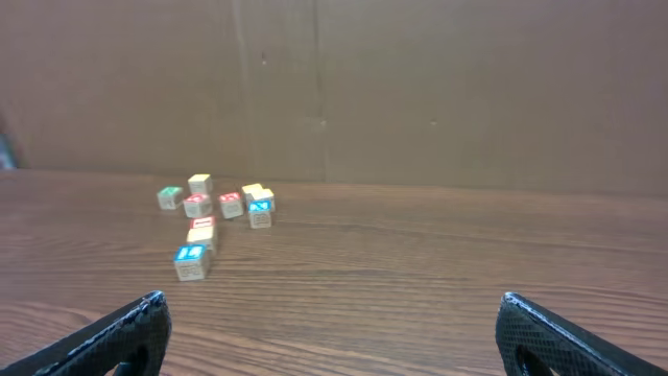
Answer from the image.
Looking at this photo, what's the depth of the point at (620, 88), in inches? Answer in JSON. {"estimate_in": 19.1}
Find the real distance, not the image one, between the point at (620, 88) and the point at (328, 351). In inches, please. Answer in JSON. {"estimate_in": 21.3}
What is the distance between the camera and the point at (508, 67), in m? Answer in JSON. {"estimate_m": 0.505}
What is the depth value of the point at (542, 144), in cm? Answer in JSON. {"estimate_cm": 54.0}
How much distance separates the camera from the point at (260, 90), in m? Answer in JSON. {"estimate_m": 0.613}
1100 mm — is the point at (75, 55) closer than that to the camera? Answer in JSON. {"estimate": true}
